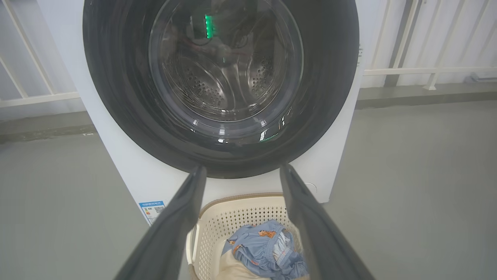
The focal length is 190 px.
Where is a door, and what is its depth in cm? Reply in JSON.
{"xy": [116, 97], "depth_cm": 33.9}
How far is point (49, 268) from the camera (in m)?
0.486
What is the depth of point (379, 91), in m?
1.340
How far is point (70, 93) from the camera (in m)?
1.059
